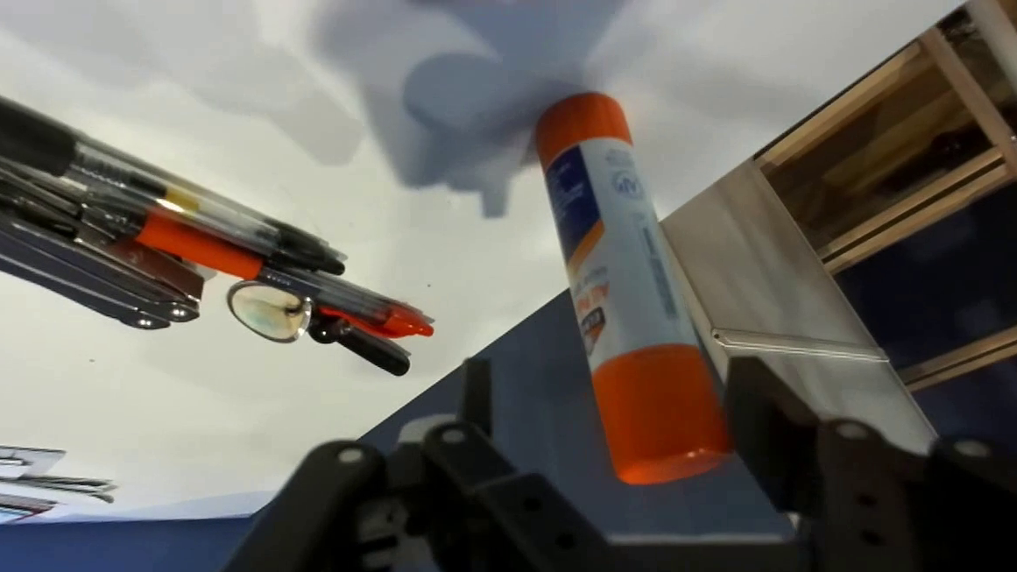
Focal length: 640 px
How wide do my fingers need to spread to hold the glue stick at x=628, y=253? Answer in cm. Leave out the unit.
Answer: 2.7
